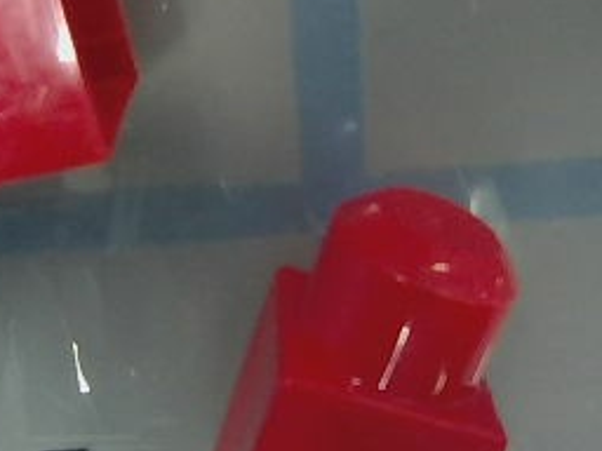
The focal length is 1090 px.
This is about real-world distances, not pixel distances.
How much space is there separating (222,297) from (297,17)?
0.155 feet

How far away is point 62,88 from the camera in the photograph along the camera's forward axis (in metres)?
0.121

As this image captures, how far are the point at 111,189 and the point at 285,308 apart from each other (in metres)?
0.033

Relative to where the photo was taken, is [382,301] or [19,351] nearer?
[382,301]

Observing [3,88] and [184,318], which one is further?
[184,318]

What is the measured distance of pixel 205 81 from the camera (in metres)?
0.160

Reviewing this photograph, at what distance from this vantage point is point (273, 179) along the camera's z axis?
168 mm

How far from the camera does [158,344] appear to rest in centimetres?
17.9

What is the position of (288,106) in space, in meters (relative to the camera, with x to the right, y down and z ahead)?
(-0.002, -0.018, 0.163)

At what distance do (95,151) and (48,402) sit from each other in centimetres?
7.1

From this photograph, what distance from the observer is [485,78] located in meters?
0.163

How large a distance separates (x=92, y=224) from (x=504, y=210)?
2.53 inches

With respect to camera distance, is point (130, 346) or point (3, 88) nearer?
point (3, 88)

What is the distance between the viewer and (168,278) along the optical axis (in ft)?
0.571

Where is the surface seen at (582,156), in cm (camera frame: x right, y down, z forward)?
(4.3, -1.1, 17.0)

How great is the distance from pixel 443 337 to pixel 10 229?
6.9cm

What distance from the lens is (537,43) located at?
0.529 feet

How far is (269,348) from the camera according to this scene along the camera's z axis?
0.156 metres

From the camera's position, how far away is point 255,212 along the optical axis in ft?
0.559

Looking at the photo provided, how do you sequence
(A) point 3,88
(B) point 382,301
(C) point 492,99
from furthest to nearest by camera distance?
(C) point 492,99, (B) point 382,301, (A) point 3,88

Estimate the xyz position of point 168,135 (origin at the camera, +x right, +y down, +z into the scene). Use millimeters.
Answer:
(-20, -14, 164)

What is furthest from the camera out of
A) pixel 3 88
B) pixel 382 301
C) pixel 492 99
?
pixel 492 99

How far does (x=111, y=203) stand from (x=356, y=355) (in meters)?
0.048
